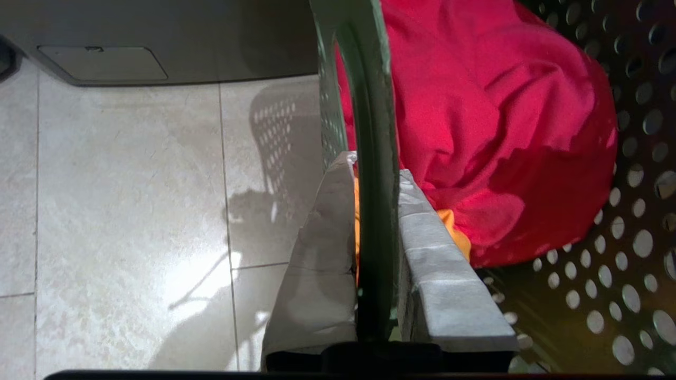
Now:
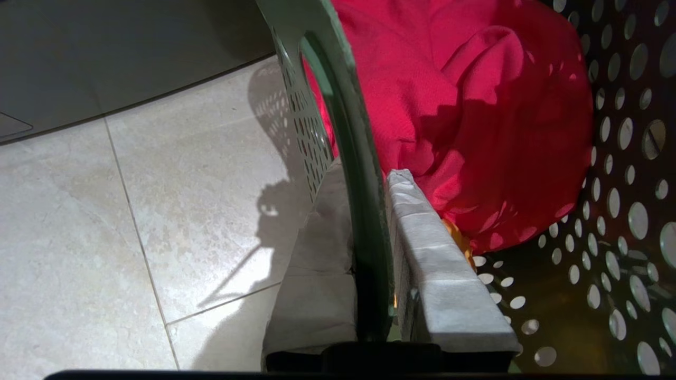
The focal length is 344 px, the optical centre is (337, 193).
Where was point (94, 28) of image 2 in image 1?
[265, 14]
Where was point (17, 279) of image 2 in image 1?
[120, 200]
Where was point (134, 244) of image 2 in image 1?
[220, 195]
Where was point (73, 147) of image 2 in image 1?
[188, 102]
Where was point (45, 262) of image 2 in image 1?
[145, 191]
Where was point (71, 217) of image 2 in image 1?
[173, 159]
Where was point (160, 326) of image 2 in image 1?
[227, 269]
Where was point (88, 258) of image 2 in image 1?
[180, 197]
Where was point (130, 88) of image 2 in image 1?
[254, 65]
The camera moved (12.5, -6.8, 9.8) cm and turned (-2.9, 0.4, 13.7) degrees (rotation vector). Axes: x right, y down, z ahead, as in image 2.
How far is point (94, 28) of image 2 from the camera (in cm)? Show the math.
Same point in image 1: (265, 14)
Lens distortion: small
With the camera's turn undone = (265, 14) rotated by (2.9, -0.4, -13.7) degrees = (217, 14)
Parallax in x = 217 - 94 = 123 px
Pixels from centre = 217 - 337 = -120 px
Depth = (focal length * move right - pixels from centre * move ahead) / parallax = (344 * 12.5 - (-120) * 9.8) / 123 = (4300 - (-1176)) / 123 = 5476 / 123 = 44.5 cm
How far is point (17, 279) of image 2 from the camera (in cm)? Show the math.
Same point in image 1: (120, 200)
Lens distortion: small
With the camera's turn undone = (120, 200) rotated by (2.9, -0.4, -13.7) degrees = (123, 234)
Parallax in x = 123 - 17 = 106 px
Pixels from centre = 123 - 337 = -214 px
Depth = (focal length * move right - pixels from centre * move ahead) / parallax = (344 * 12.5 - (-214) * 9.8) / 106 = (4300 - (-2097.2)) / 106 = 6397.2 / 106 = 60.4 cm
